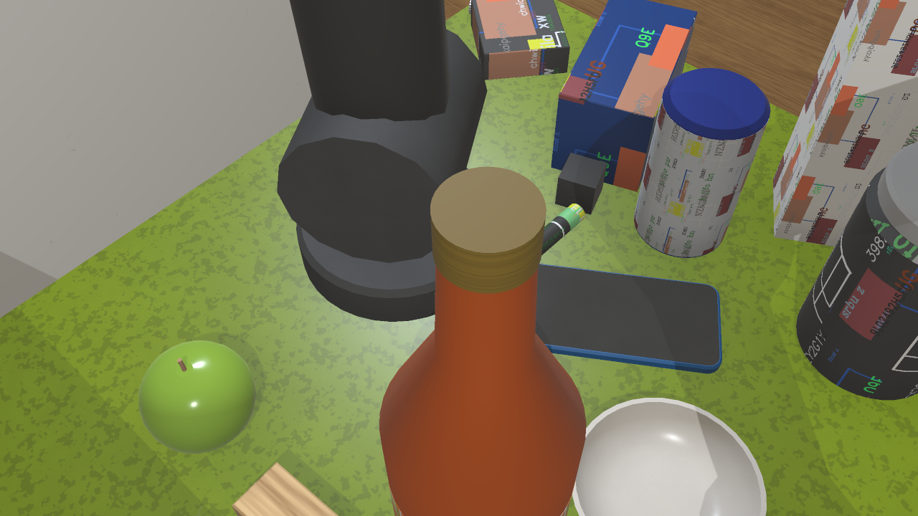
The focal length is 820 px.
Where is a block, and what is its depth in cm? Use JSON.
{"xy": [580, 182], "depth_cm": 59.3}
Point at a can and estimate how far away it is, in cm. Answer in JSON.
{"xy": [699, 160], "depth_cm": 50.7}
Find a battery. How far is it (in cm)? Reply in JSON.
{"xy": [561, 226], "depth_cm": 58.7}
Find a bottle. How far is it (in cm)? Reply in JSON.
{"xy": [483, 368], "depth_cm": 24.4}
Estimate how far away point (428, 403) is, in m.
0.265
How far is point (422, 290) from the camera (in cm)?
52.8
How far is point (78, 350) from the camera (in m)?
0.541
